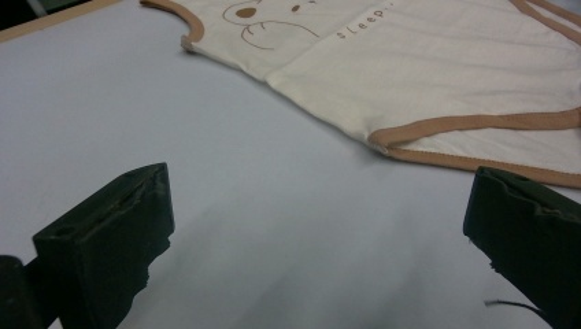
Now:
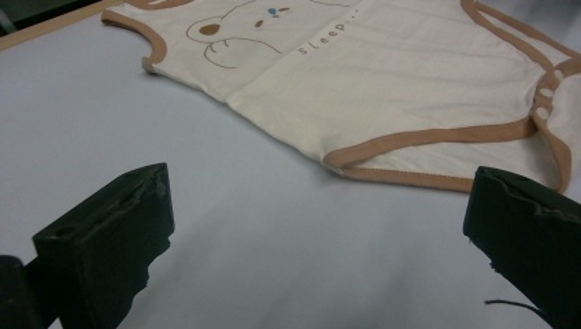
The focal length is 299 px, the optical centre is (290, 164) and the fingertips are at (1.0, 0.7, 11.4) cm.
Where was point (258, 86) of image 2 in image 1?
[297, 67]
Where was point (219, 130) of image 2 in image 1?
[259, 108]
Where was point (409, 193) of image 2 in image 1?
[456, 177]
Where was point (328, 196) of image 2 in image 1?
[367, 178]
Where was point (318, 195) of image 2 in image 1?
[357, 177]
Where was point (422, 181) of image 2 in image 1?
[471, 165]
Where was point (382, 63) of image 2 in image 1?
[424, 49]
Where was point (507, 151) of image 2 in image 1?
[561, 140]
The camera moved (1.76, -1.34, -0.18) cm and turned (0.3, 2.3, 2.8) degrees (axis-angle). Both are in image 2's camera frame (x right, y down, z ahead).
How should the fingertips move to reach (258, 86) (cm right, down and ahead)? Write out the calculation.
Same point in image 1: (297, 67)
Lens distortion: small
With the camera's turn undone = (297, 67) rotated by (-0.3, -2.3, -2.8) degrees = (280, 69)
Shift in x = 280 - 258 = 22 px
Pixels from centre = 280 - 290 = -10 px
Depth = (focal length * move right - pixels from centre * move ahead) / shift = (299 * 1.76 - (-10) * (-0.18)) / 22 = (526.24 - 1.8) / 22 = 524.44 / 22 = 23.8 cm
Right of the camera = (x - centre x) * depth / focal length = (258 - 290) * 23.8 / 299 = -2.5 cm
Down from the camera = (y - centre y) * depth / focal length = (86 - 164) * 23.8 / 299 = -6.2 cm
From the fingertips = (right, down, depth) - fingertips = (-2.5, -6.2, 23.8) - (1.0, 0.7, 11.4) = (-3.5, -6.9, 12.4) cm
Between the fingers? no
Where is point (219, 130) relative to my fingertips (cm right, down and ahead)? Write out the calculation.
Same point in image 1: (259, 108)
Lens distortion: small
With the camera's turn undone = (259, 108) rotated by (-0.3, -2.3, -2.8) degrees = (244, 111)
Shift in x = 244 - 219 = 25 px
Pixels from centre = 244 - 290 = -46 px
Depth = (focal length * move right - pixels from centre * move ahead) / shift = (299 * 1.76 - (-46) * (-0.18)) / 25 = (526.24 - 8.28) / 25 = 517.96 / 25 = 20.7 cm
Right of the camera = (x - centre x) * depth / focal length = (219 - 290) * 20.7 / 299 = -4.9 cm
Down from the camera = (y - centre y) * depth / focal length = (130 - 164) * 20.7 / 299 = -2.4 cm
From the fingertips = (right, down, depth) - fingertips = (-4.9, -2.4, 20.7) - (1.0, 0.7, 11.4) = (-5.9, -3.1, 9.3) cm
Between the fingers? no
